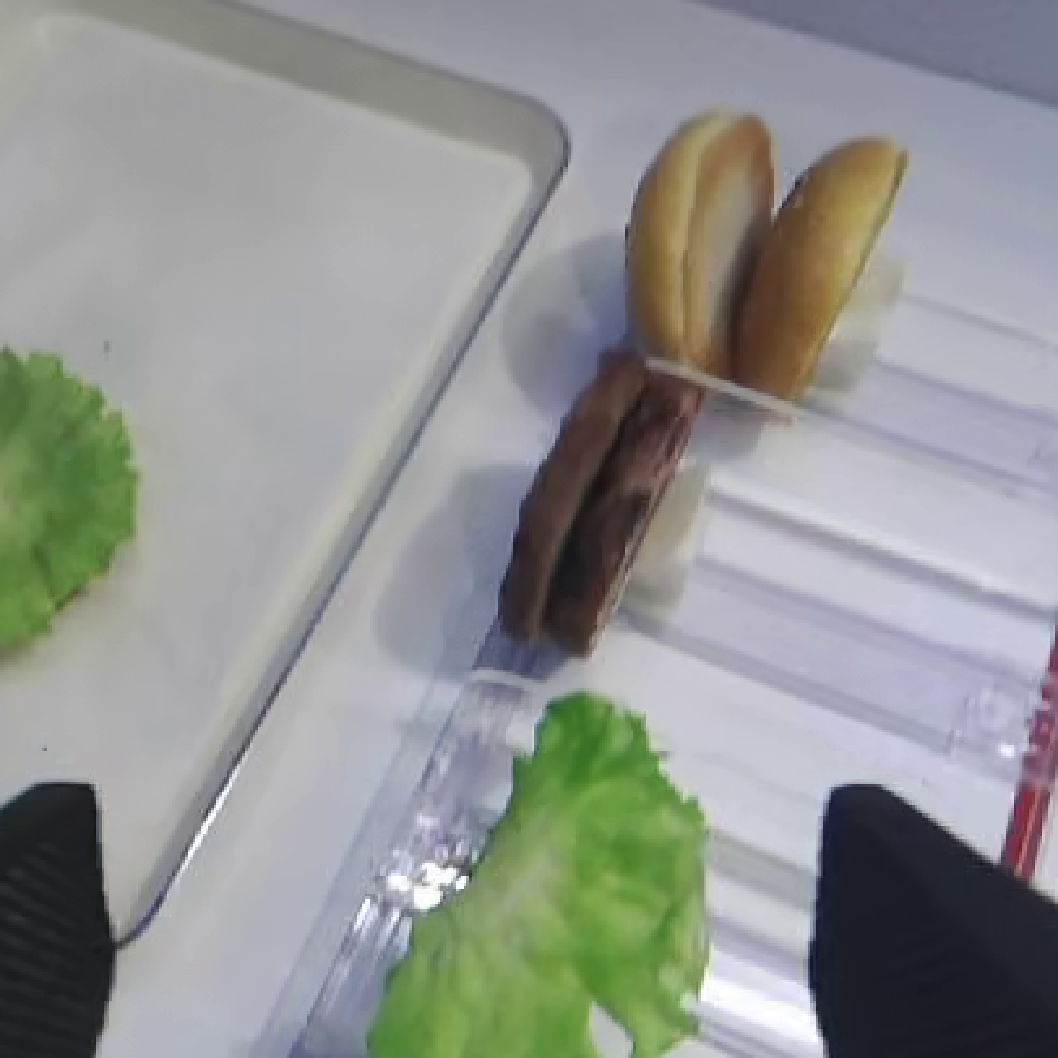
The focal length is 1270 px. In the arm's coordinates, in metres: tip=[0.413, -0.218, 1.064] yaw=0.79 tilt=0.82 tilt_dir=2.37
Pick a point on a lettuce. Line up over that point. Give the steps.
Lettuce: pixel (577, 918)
Going straight down, the gripper lands at: (467, 1047)
Gap right in the image ≈ 0.026 m
Gap up in the image ≈ 0.027 m
Image right, in the arm's axes = (cos(yaw), sin(yaw)) = (cos(0.79), sin(0.79)) = (0.704, 0.710)
Image up, in the arm's axes = (-sin(yaw), cos(yaw)) = (-0.710, 0.704)
Move = gap right × image right + gap up × image up = 0.026 × (0.704, 0.710) + 0.027 × (-0.710, 0.704) = (-0.001, 0.037) m
Target = tip + move = (0.413, -0.218) + (-0.001, 0.037) = (0.412, -0.181) m
Distance to move = √((-0.001)² + 0.037²) = 0.037 m
Lined up already (within 0.02 m)? 0.037 ≥ 0.02, so no
